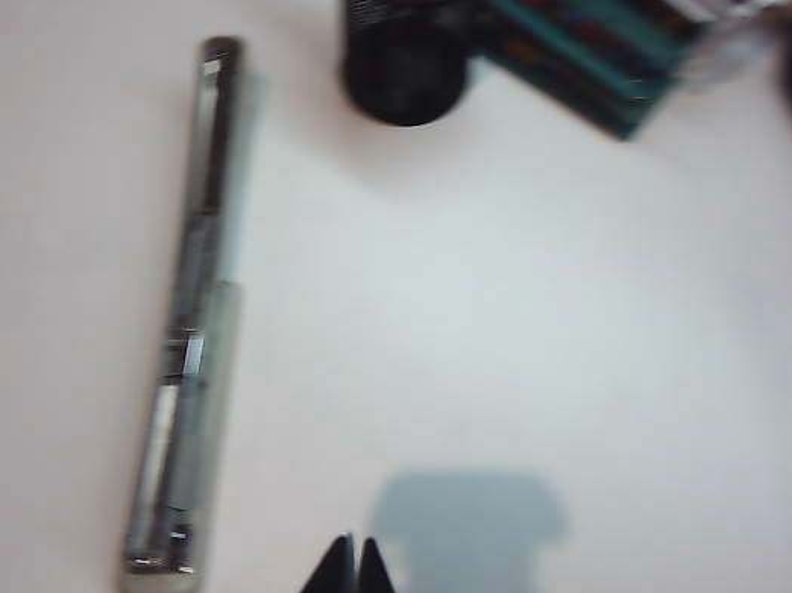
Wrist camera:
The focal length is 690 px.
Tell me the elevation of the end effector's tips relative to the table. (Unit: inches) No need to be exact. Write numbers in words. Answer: Ten inches.
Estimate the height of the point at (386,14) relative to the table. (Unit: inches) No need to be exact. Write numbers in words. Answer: Three inches.
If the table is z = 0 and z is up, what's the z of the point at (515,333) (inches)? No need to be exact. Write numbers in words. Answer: Zero inches.
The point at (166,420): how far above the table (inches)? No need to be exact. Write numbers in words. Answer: One inch.
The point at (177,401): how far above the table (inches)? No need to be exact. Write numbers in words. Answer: One inch.
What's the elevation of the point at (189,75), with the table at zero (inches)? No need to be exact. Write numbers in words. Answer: Zero inches.
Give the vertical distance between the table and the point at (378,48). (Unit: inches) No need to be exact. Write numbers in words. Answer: Two inches.
